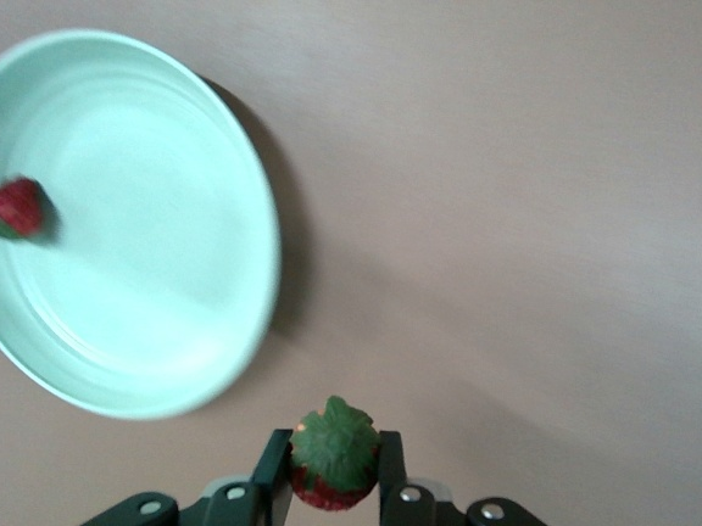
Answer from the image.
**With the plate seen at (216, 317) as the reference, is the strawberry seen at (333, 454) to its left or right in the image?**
Right.

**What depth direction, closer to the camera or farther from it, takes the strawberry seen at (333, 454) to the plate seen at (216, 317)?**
Farther.

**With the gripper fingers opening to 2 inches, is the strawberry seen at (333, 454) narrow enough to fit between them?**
Yes.

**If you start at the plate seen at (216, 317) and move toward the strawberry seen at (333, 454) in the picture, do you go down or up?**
Down.

